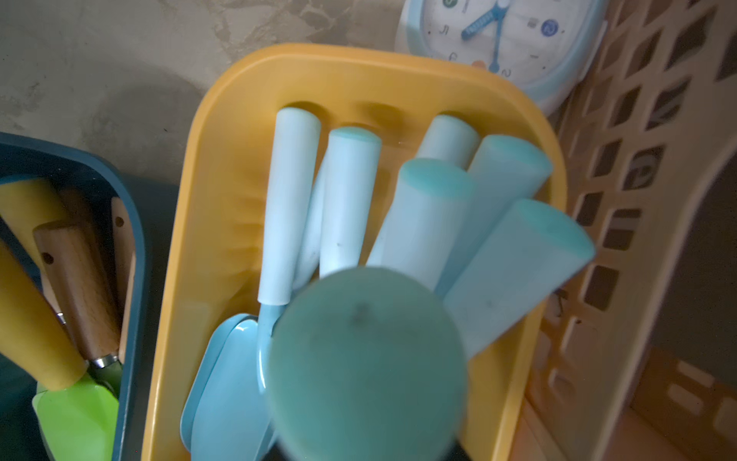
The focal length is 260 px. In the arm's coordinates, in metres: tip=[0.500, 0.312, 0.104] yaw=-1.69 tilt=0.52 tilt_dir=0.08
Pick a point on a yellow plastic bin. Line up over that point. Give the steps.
Yellow plastic bin: at (382, 92)
Where the gripper would land: (378, 313)
Error right in the picture: about 0.005 m
Error up in the picture: about 0.112 m
Picture right, in the arm's axes = (cos(yaw), sin(yaw)) = (cos(-1.69), sin(-1.69)) = (-0.119, -0.993)
Picture up, in the arm's axes = (-sin(yaw), cos(yaw)) = (0.993, -0.119)
Move = error right * picture right + error up * picture up = 0.005 * (-0.119, -0.993) + 0.112 * (0.993, -0.119) = (0.111, -0.018) m
Target = tip + move = (0.500, 0.312) + (0.111, -0.018) = (0.611, 0.294) m
Length of the move = sqrt(0.111^2 + (-0.018)^2) = 0.112 m
Already lined up (within 0.02 m)? 0.112 >= 0.02, so no
